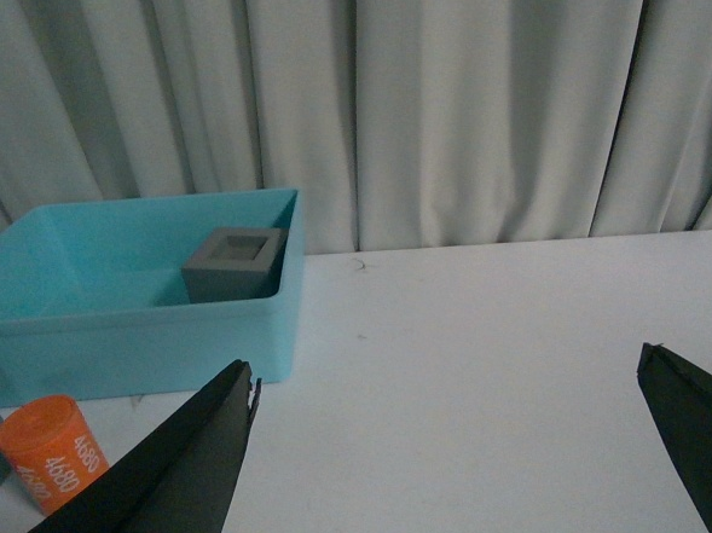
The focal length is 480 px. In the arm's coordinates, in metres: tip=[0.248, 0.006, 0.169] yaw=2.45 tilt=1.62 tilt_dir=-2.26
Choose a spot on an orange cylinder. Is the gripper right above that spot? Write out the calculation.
Orange cylinder: at (48, 450)
Going straight down, the gripper lands: below the image
Error right in the image: about -0.237 m
Error up in the image: about 0.139 m
Image right, in the arm's axes = (cos(yaw), sin(yaw)) = (cos(2.45), sin(2.45)) = (-0.770, 0.638)
Image up, in the arm's axes = (-sin(yaw), cos(yaw)) = (-0.638, -0.770)
Move = error right * image right + error up * image up = -0.237 * (-0.770, 0.638) + 0.139 * (-0.638, -0.770) = (0.094, -0.258) m
Goal = tip + move = (0.248, 0.006) + (0.094, -0.258) = (0.342, -0.252) m
Distance to move = sqrt(0.094^2 + (-0.258)^2) = 0.275 m
Lined up (within 0.02 m)? 0.275 >= 0.02, so no
